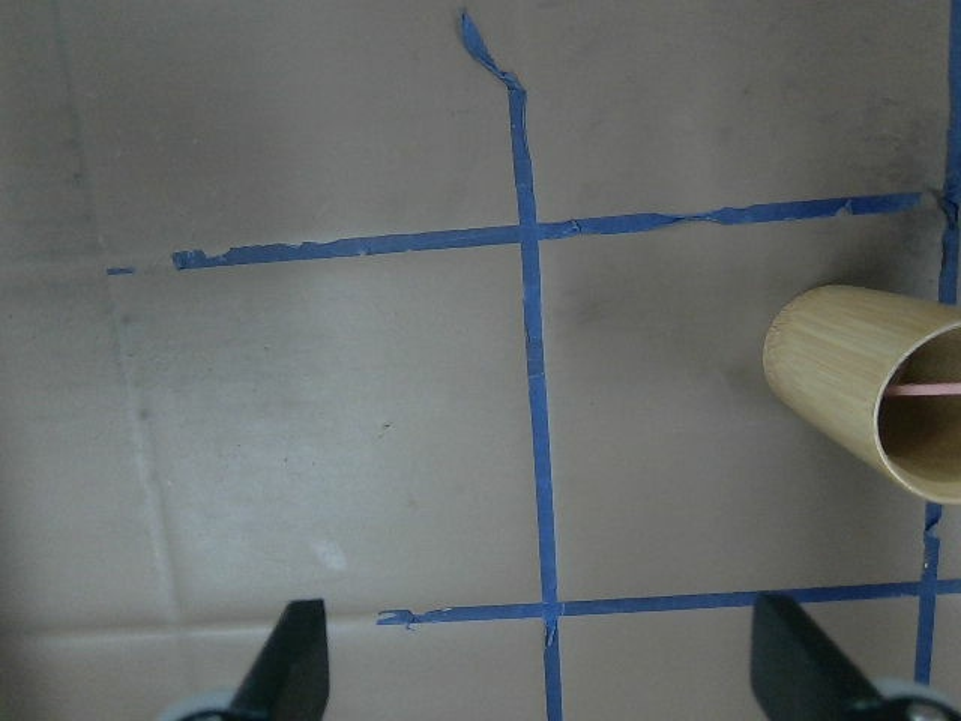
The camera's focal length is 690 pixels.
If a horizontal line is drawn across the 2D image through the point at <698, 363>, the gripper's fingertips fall below it.
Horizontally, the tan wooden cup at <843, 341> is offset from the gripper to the right.
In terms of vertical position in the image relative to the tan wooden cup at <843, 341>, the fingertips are further down.
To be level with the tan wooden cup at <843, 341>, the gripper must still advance 17 centimeters.
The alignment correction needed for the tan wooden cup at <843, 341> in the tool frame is 15 centimeters right and 5 centimeters up.
